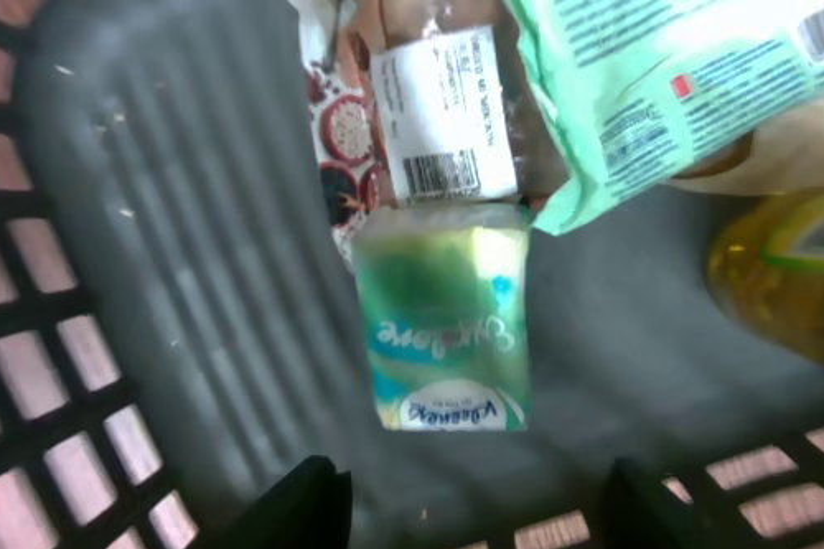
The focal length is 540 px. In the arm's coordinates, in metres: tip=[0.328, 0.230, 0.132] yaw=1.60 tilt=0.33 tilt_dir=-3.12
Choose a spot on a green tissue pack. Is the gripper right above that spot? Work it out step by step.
Green tissue pack: at (444, 322)
Spot straight below the gripper: (453, 378)
Error right in the picture ≈ -0.002 m
Error up in the picture ≈ 0.018 m
Picture right, in the arm's axes = (cos(yaw), sin(yaw)) = (cos(1.60), sin(1.60)) = (-0.029, 1.000)
Picture up, in the arm's axes = (-sin(yaw), cos(yaw)) = (-1.000, -0.029)
Move = error right × picture right + error up × picture up = -0.002 × (-0.029, 1.000) + 0.018 × (-1.000, -0.029) = (-0.018, -0.003) m
Goal = tip + move = (0.328, 0.230) + (-0.018, -0.003) = (0.310, 0.227) m
Distance to move = √((-0.018)² + (-0.003)²) = 0.018 m
Lined up (within 0.02 m)? 0.018 < 0.02, so yes
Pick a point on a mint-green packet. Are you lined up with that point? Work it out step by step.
Mint-green packet: at (673, 91)
Spot straight below the gripper: (453, 378)
Error right in the picture ≈ 0.056 m
Error up in the picture ≈ 0.081 m
Picture right, in the arm's axes = (cos(yaw), sin(yaw)) = (cos(1.60), sin(1.60)) = (-0.029, 1.000)
Picture up, in the arm's axes = (-sin(yaw), cos(yaw)) = (-1.000, -0.029)
Move = error right × picture right + error up × picture up = 0.056 × (-0.029, 1.000) + 0.081 × (-1.000, -0.029) = (-0.083, 0.054) m
Goal = tip + move = (0.328, 0.230) + (-0.083, 0.054) = (0.245, 0.284) m
Distance to move = √((-0.083)² + 0.054²) = 0.099 m
Lined up (within 0.02 m)? 0.099 ≥ 0.02, so no
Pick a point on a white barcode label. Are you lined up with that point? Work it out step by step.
White barcode label: at (444, 122)
Spot straight below the gripper: (453, 378)
Error right in the picture ≈ -0.003 m
Error up in the picture ≈ 0.076 m
Picture right, in the arm's axes = (cos(yaw), sin(yaw)) = (cos(1.60), sin(1.60)) = (-0.029, 1.000)
Picture up, in the arm's axes = (-sin(yaw), cos(yaw)) = (-1.000, -0.029)
Move = error right × picture right + error up × picture up = -0.003 × (-0.029, 1.000) + 0.076 × (-1.000, -0.029) = (-0.076, -0.005) m
Goal = tip + move = (0.328, 0.230) + (-0.076, -0.005) = (0.252, 0.225) m
Distance to move = √((-0.076)² + (-0.005)²) = 0.076 m
Lined up (within 0.02 m)? 0.076 ≥ 0.02, so no
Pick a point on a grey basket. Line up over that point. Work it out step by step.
Grey basket: at (126, 248)
Spot straight below the gripper: (453, 378)
Error right in the picture ≈ -0.122 m
Error up in the picture ≈ 0.038 m
Picture right, in the arm's axes = (cos(yaw), sin(yaw)) = (cos(1.60), sin(1.60)) = (-0.029, 1.000)
Picture up, in the arm's axes = (-sin(yaw), cos(yaw)) = (-1.000, -0.029)
Move = error right × picture right + error up × picture up = -0.122 × (-0.029, 1.000) + 0.038 × (-1.000, -0.029) = (-0.034, -0.123) m
Goal = tip + move = (0.328, 0.230) + (-0.034, -0.123) = (0.294, 0.107) m
Distance to move = √((-0.034)² + (-0.123)²) = 0.128 m
Lined up already (within 0.02 m)? 0.128 ≥ 0.02, so no
